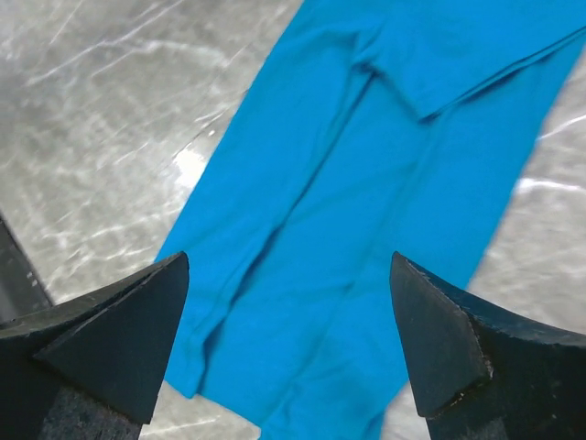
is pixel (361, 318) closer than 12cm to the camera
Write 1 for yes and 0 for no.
0

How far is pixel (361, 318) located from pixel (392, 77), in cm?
21.2cm

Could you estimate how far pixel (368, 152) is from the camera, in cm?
31.9cm

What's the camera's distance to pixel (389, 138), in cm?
31.6cm

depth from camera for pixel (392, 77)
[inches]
12.4in

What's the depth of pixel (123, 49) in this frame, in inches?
15.2in

